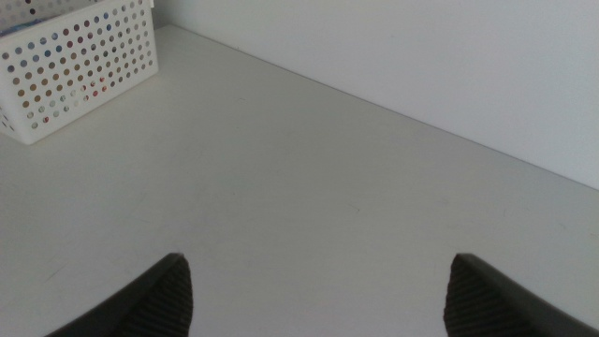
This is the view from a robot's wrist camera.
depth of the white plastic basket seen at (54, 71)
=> 0.533 meters
